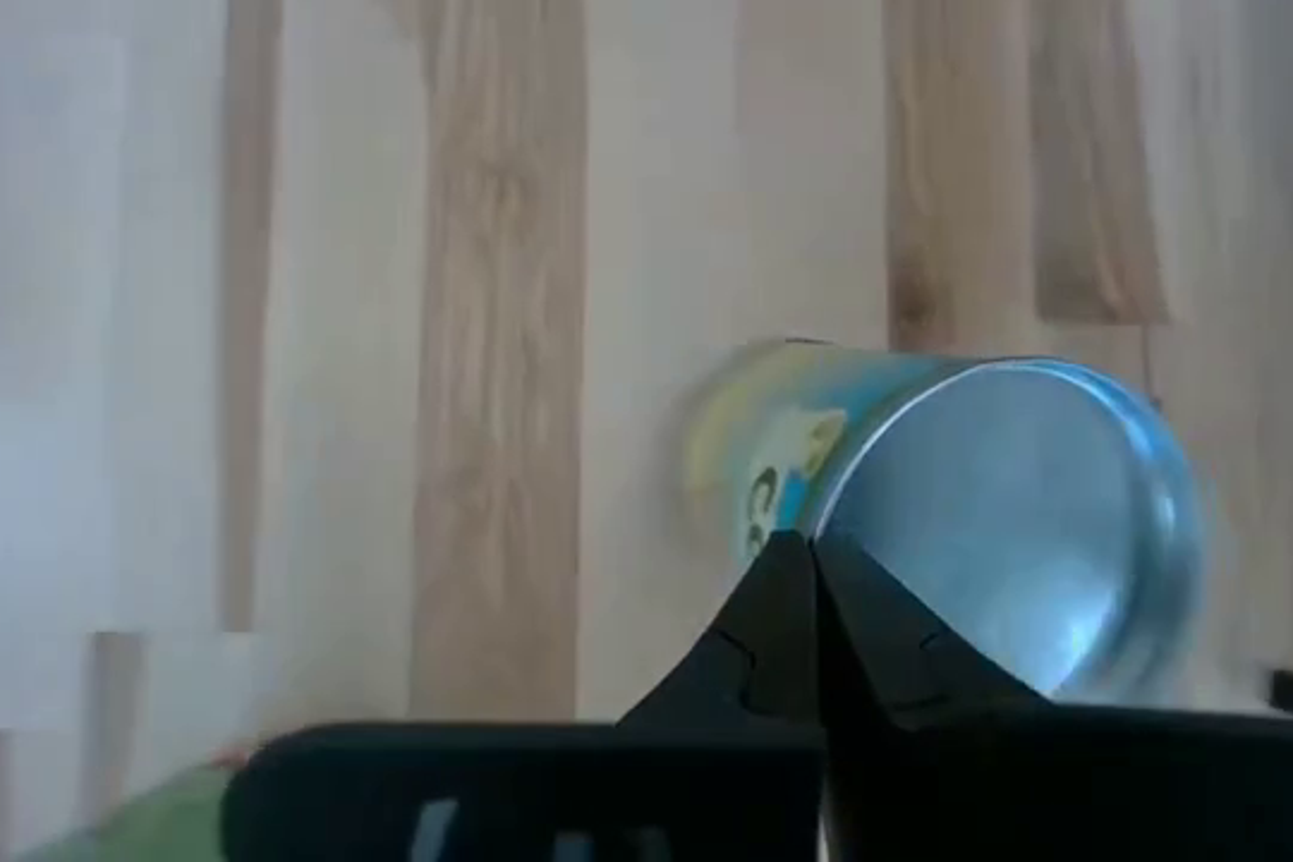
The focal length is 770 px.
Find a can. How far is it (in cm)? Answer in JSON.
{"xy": [992, 468], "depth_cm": 13.0}
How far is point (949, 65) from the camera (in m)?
0.225
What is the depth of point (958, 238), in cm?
22.1
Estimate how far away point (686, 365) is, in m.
0.216
